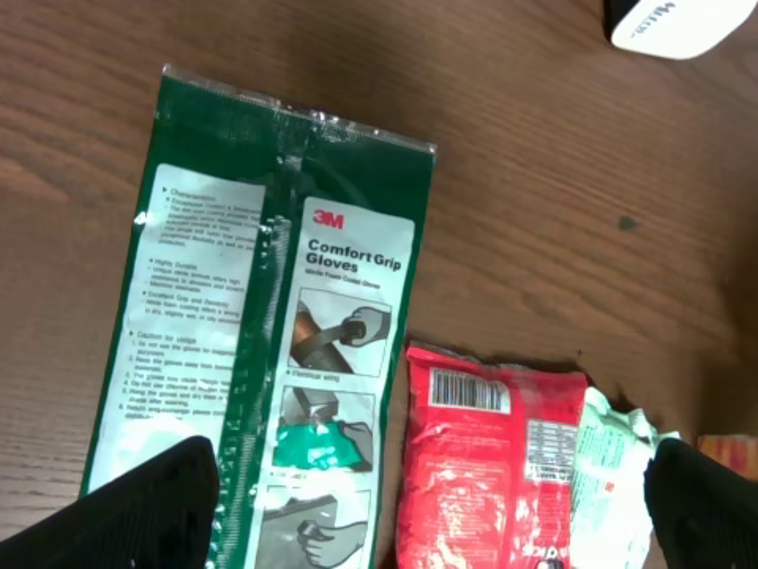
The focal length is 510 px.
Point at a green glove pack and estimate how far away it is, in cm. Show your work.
Position in the image: (283, 204)
Edges: (120, 303), (398, 356)
Apparent size = sqrt((398 - 120)^2 + (356 - 303)^2) = 283 px
Physical size ≈ 13.4 cm
Depth = focal length * physical size / apparent size = 510 * 13.4 / 283 = 24.1 cm
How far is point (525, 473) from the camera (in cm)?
26.5
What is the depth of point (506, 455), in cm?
26.4
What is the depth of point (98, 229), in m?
0.236
